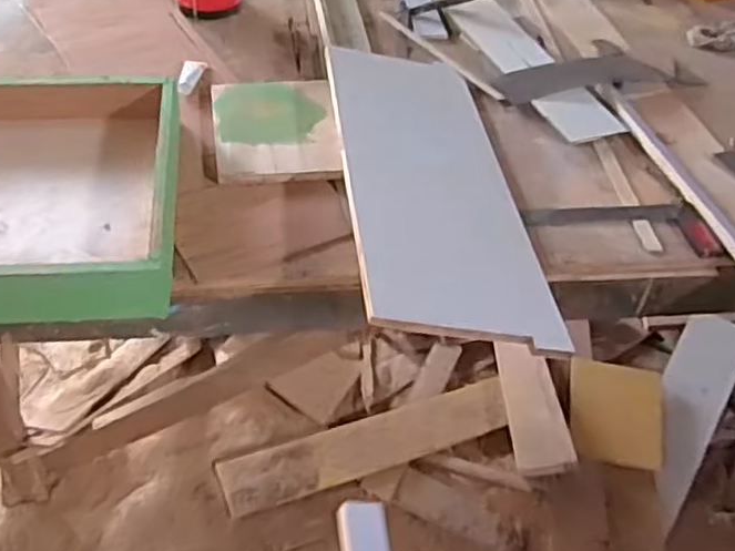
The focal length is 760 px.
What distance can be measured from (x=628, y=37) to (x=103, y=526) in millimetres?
1543

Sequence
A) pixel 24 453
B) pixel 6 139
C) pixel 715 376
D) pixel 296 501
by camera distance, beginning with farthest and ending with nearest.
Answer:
pixel 715 376
pixel 296 501
pixel 24 453
pixel 6 139

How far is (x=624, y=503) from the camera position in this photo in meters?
1.770

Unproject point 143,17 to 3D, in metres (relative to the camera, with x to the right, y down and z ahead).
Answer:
(-0.487, -0.561, 1.594)

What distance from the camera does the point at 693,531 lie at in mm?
1790

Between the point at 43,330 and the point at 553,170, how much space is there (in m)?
0.895

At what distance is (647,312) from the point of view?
1.303 m

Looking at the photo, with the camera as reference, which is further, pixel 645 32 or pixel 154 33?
pixel 645 32

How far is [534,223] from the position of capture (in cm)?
123.2

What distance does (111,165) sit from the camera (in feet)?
4.025

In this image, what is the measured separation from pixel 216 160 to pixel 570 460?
1049mm

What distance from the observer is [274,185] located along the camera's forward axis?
126.0 cm

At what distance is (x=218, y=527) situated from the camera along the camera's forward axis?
1.623m

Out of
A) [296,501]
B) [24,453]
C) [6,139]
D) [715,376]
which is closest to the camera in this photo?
[6,139]

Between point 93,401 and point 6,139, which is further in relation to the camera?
point 93,401

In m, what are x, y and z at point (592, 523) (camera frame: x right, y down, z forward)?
(0.481, 0.534, 1.738)

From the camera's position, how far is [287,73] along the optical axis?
1501 mm

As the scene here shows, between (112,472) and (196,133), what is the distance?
0.776 metres

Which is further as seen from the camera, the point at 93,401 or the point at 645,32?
the point at 645,32

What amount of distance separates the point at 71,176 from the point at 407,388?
3.343 feet

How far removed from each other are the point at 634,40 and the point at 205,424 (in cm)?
126.7

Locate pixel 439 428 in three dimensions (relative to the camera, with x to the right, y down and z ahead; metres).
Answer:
(0.164, 0.356, 1.838)

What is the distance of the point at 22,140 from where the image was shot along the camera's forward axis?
1238 mm
